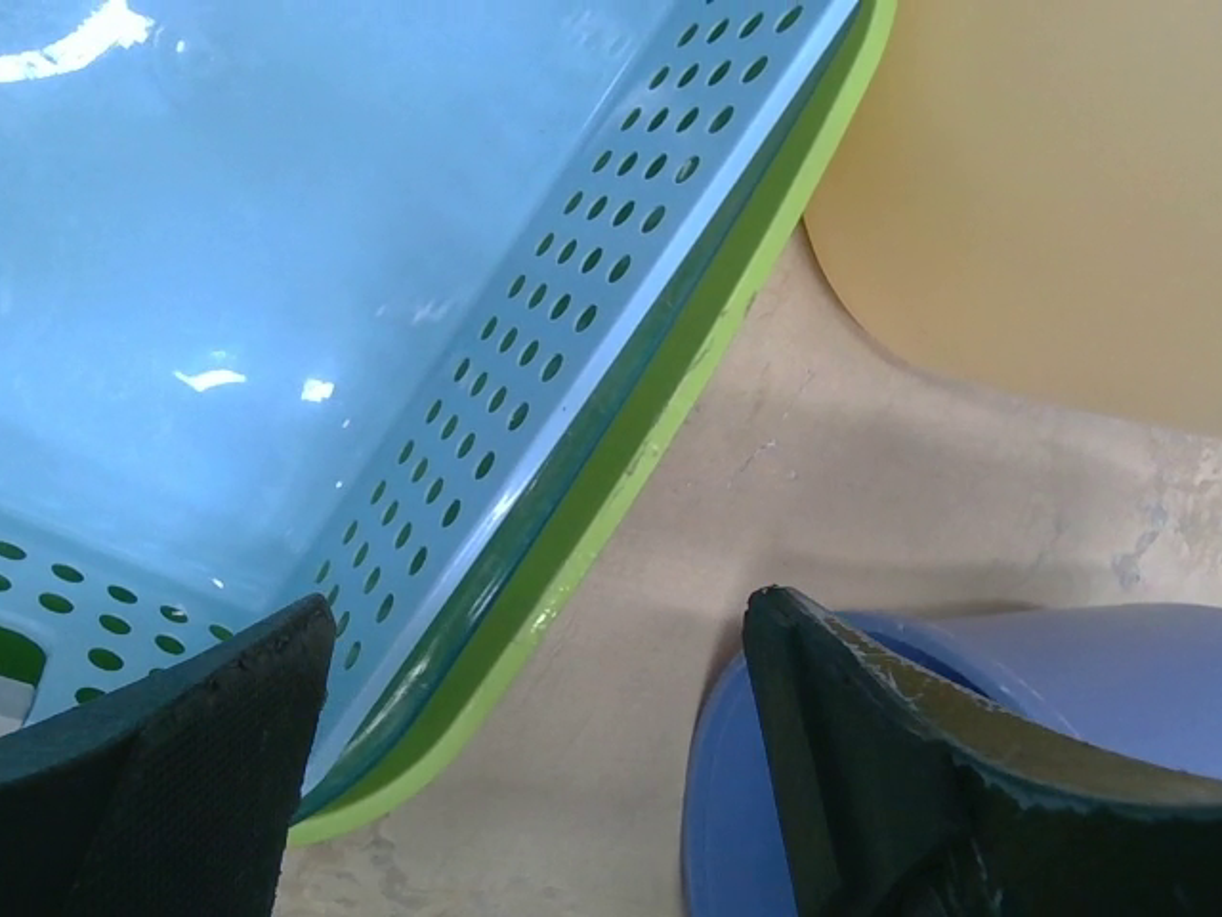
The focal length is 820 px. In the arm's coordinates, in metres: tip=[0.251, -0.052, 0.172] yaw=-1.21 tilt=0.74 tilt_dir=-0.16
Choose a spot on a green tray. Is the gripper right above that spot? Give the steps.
Green tray: pixel (547, 577)
Going straight down, the gripper lands at: (466, 526)
Gap right in the image ≈ 0.032 m
Gap up in the image ≈ -0.028 m
Image right, in the arm's axes = (cos(yaw), sin(yaw)) = (cos(-1.21), sin(-1.21)) = (0.353, -0.936)
Image up, in the arm's axes = (-sin(yaw), cos(yaw)) = (0.936, 0.353)
Move = gap right * image right + gap up * image up = 0.032 * (0.353, -0.936) + (-0.028) * (0.936, 0.353) = (-0.015, -0.040) m
New position = tip + move = (0.251, -0.052) + (-0.015, -0.040) = (0.236, -0.092) m
Length of the move = sqrt((-0.015)^2 + (-0.040)^2) = 0.043 m
Lined up (within 0.02 m)? 0.043 >= 0.02, so no
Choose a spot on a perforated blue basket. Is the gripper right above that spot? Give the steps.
Perforated blue basket: pixel (228, 262)
Going straight down, the gripper lands at: (466, 526)
Gap right in the image ≈ -0.048 m
Gap up in the image ≈ 0.063 m
Image right, in the arm's axes = (cos(yaw), sin(yaw)) = (cos(-1.21), sin(-1.21)) = (0.353, -0.936)
Image up, in the arm's axes = (-sin(yaw), cos(yaw)) = (0.936, 0.353)
Move = gap right * image right + gap up * image up = -0.048 * (0.353, -0.936) + 0.063 * (0.936, 0.353) = (0.042, 0.067) m
New position = tip + move = (0.251, -0.052) + (0.042, 0.067) = (0.293, 0.015) m
Length of the move = sqrt(0.042^2 + 0.067^2) = 0.079 m
Lined up (within 0.02 m)? 0.079 >= 0.02, so no
